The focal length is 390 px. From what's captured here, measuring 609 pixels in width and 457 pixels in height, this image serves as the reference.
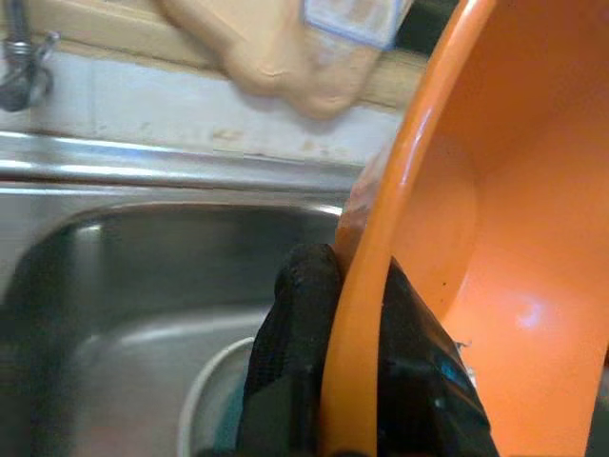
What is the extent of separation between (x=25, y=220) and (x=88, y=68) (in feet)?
0.530

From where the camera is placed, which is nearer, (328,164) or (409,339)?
(409,339)

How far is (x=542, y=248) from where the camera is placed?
0.566ft

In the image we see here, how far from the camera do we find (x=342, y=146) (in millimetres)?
521

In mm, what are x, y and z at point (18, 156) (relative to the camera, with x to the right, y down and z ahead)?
(-262, -67, 343)

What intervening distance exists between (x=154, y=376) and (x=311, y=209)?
229mm

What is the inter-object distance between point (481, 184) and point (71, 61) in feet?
1.232

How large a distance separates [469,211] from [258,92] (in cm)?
33.3

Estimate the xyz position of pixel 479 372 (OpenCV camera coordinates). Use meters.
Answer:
(0.076, 0.063, 0.168)

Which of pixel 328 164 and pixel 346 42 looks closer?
pixel 346 42

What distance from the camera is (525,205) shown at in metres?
0.166

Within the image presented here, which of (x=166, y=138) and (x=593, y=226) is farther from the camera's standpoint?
(x=166, y=138)

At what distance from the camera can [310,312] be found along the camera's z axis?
0.064 m

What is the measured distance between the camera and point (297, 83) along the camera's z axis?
0.435m

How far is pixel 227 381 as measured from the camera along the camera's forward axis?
0.311m

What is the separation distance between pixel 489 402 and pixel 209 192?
0.313m

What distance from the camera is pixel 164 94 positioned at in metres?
0.398

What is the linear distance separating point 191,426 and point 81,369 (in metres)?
0.123

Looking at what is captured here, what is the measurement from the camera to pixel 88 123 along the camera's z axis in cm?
38.0

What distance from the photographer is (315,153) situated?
0.509 meters

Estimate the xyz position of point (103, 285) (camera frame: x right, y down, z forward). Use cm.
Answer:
(-18.1, 4.8, 33.7)

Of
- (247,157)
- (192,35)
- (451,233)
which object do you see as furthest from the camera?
(247,157)

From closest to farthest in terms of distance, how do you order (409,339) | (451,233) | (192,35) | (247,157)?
1. (409,339)
2. (451,233)
3. (192,35)
4. (247,157)
